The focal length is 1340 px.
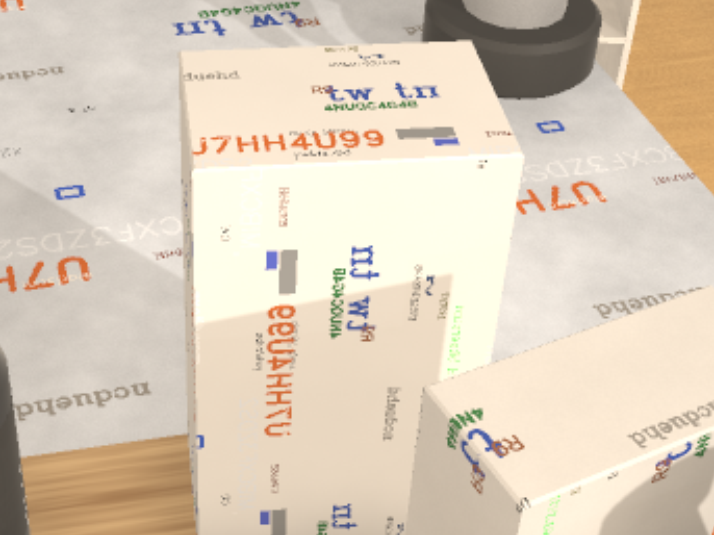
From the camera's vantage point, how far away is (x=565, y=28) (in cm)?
74.3

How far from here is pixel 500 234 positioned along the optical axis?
40.7 centimetres

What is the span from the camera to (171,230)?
64.0 centimetres

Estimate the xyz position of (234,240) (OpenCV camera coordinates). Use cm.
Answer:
(-3.6, -0.8, 39.2)

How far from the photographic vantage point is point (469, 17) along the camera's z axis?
74.6 cm

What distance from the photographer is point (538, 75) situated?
0.735 m

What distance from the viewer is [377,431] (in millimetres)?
454

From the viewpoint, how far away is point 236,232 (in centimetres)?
39.0

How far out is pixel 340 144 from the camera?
1.271 feet

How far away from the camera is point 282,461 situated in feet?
1.496
